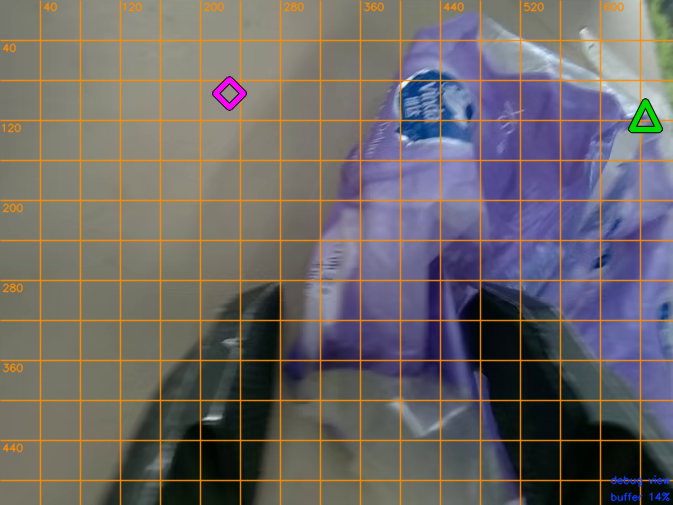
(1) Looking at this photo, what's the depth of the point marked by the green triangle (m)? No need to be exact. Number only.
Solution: 0.12
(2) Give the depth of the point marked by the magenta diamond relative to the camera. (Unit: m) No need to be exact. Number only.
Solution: 0.11
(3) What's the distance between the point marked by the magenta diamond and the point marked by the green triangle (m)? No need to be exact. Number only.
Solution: 0.12
